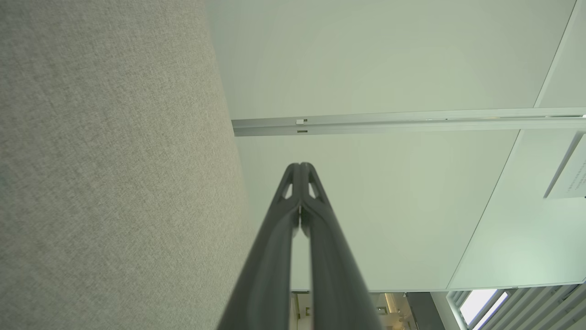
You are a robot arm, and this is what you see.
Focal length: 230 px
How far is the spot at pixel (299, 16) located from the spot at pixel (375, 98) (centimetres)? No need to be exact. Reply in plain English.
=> 32 centimeters or so.
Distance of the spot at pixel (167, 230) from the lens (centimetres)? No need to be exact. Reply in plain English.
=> 22 centimeters or so.
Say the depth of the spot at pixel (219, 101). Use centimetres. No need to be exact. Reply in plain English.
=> It's 37 centimeters away.
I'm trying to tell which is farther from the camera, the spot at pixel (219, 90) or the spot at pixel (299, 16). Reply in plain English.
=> The spot at pixel (299, 16) is the more distant one.
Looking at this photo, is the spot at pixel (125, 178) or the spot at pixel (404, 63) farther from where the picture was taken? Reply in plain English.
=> the spot at pixel (404, 63)
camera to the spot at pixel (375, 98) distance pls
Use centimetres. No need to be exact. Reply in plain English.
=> The depth is 68 centimeters.
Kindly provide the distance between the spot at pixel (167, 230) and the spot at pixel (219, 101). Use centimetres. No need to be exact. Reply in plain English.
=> Just about 23 centimeters.
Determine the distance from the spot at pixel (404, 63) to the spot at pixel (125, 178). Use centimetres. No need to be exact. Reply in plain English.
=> 69 centimeters
